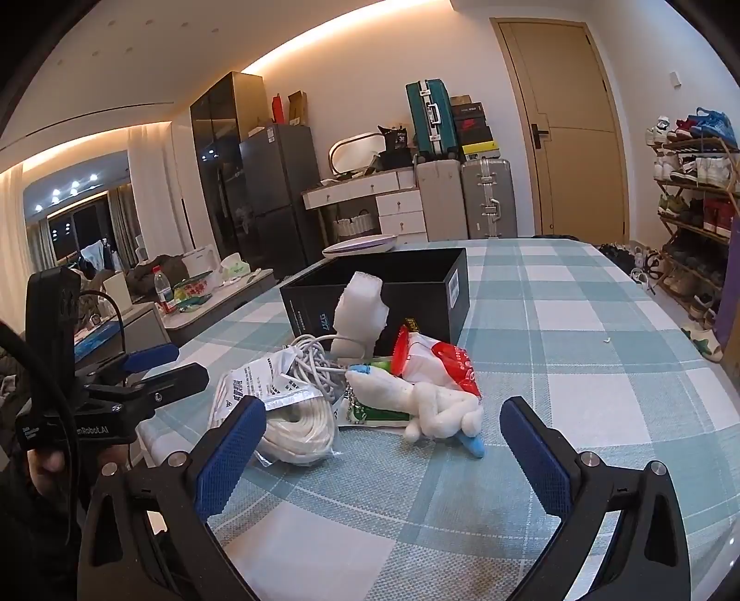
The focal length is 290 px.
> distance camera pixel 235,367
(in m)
about 0.300m
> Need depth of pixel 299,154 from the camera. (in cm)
about 220.0cm
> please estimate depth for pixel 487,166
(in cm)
about 158.5cm
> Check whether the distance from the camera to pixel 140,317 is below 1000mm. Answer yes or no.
yes
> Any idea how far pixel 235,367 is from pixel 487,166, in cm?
about 187.9cm
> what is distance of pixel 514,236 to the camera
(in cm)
about 175.3cm
